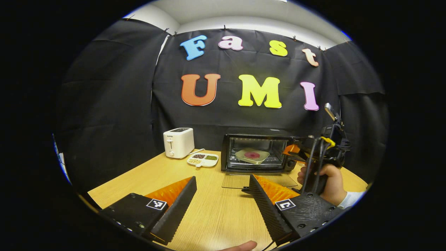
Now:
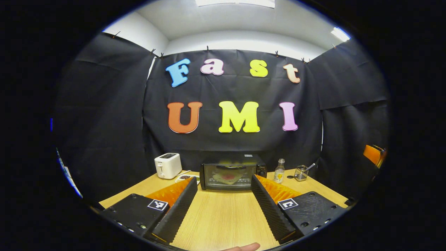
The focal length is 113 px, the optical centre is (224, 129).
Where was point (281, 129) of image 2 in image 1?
[303, 108]
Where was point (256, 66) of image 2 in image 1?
[276, 46]
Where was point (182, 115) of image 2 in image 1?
[197, 87]
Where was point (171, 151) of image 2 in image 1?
[182, 125]
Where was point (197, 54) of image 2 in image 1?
[214, 31]
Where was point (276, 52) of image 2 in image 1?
[294, 37]
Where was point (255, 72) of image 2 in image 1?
[274, 51]
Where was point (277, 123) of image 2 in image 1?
[299, 101]
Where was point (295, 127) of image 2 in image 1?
[316, 107]
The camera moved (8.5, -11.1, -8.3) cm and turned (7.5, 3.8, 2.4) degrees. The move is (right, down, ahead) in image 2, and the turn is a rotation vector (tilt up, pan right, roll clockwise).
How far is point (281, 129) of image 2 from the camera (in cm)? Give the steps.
In image 1: (303, 108)
Lens distortion: too large to triangulate
Depth ≈ 87.7 cm
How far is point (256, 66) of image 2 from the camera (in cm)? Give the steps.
In image 1: (276, 46)
Lens distortion: too large to triangulate
Depth ≈ 93.4 cm
